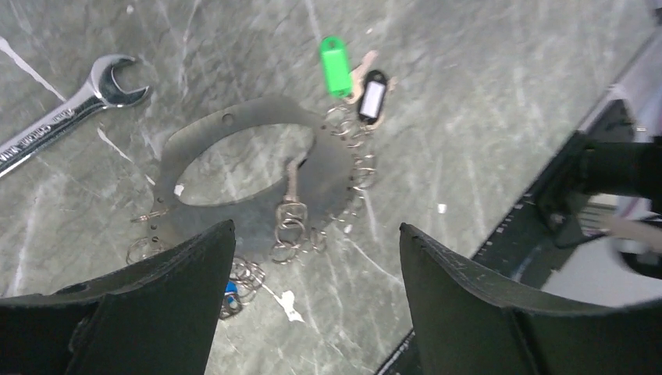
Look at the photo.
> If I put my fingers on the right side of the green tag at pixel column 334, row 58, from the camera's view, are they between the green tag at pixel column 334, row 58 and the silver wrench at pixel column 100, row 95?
no
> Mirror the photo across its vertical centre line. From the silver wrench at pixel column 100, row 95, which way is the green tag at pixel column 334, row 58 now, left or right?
left
